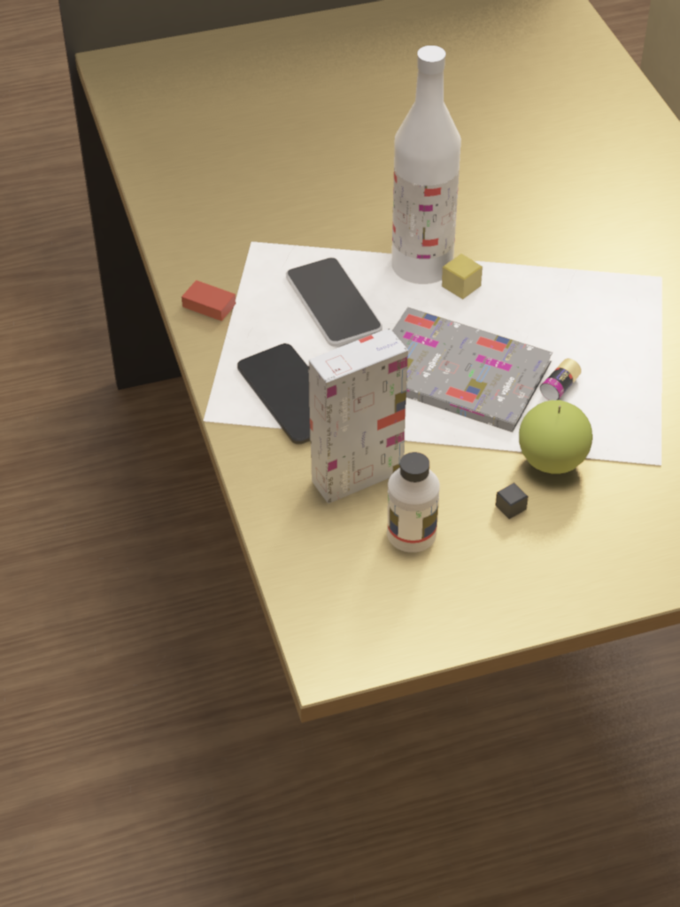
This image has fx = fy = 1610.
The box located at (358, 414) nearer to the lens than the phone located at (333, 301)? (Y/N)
Y.

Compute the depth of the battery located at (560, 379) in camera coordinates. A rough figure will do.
181 cm.

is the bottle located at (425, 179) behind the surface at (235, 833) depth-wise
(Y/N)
N.

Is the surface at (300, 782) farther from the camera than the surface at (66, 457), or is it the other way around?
The surface at (66, 457).

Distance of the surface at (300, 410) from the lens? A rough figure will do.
180 cm.

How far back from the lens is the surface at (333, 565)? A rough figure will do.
167 cm.

